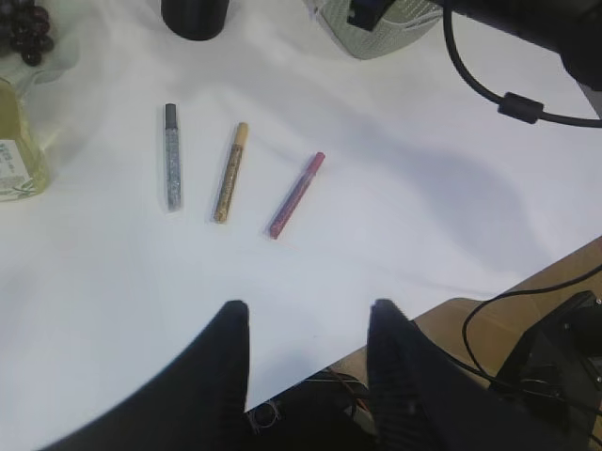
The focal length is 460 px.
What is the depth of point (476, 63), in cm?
73.4
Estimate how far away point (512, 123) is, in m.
0.712
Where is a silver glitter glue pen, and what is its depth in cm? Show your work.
Position in the image: (172, 133)
Opposite edges: (170, 103), (175, 210)
Apparent size = √((175 − 170)² + (210 − 103)²) = 107 px
Physical size ≈ 12.8 cm
Distance from the camera = focal length × physical size / apparent size = 460 × 12.8 / 107 = 55.0 cm
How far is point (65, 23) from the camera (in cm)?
52.6
